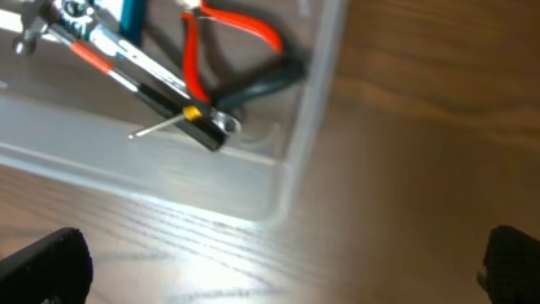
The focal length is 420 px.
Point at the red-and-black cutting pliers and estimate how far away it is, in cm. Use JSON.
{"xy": [281, 72], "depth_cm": 33.4}
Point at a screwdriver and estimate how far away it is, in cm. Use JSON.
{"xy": [192, 113], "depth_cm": 33.9}
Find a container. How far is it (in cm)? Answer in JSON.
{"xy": [33, 114], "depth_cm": 37.0}
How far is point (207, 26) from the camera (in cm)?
34.6
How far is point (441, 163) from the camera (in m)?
0.347
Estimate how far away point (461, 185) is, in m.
0.349
